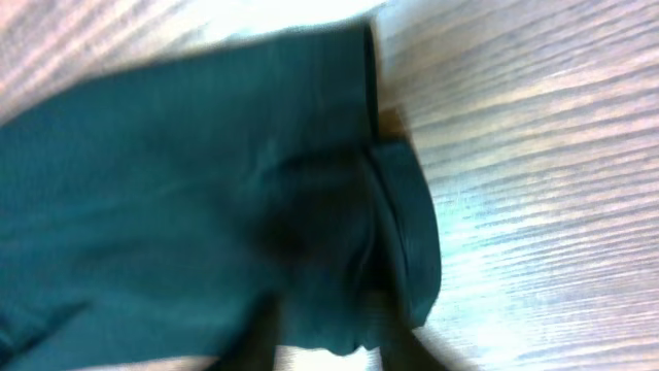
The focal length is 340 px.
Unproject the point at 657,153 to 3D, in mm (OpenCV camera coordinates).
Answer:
(144, -14, 145)

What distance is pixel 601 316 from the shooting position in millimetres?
189

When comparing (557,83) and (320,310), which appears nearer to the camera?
(557,83)

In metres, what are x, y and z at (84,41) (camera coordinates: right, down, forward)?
(-0.116, -0.069, 0.159)

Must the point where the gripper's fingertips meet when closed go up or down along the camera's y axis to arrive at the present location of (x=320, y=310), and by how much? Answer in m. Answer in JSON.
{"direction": "down", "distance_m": 0.040}

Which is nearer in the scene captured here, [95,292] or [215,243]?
[215,243]

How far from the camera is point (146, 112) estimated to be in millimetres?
167

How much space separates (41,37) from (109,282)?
0.480 ft

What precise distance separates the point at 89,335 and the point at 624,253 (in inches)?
13.68

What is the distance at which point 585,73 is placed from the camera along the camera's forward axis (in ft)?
0.442

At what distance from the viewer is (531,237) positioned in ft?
0.564

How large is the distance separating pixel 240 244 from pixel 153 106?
0.283 ft

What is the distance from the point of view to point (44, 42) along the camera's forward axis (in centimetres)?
16.2

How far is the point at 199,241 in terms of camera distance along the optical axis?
0.196 m

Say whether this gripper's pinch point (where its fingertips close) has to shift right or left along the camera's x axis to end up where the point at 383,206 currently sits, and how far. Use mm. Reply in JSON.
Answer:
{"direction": "right", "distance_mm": 29}

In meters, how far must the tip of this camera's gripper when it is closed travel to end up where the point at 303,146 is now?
0.087

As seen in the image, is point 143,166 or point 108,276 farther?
point 108,276

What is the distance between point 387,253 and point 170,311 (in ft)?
0.504

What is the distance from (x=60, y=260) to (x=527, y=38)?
29.0cm

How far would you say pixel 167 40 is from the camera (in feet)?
0.504

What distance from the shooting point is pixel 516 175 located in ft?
0.519

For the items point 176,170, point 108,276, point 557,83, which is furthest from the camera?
point 108,276

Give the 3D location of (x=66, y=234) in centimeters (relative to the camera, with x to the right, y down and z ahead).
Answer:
(-16.3, 3.2, 20.7)

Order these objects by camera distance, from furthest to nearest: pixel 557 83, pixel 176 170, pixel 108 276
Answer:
pixel 108 276, pixel 176 170, pixel 557 83

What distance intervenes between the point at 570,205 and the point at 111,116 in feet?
0.769

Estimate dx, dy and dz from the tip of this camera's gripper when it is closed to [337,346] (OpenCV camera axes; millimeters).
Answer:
(7, 69, 117)

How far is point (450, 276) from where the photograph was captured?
191 millimetres
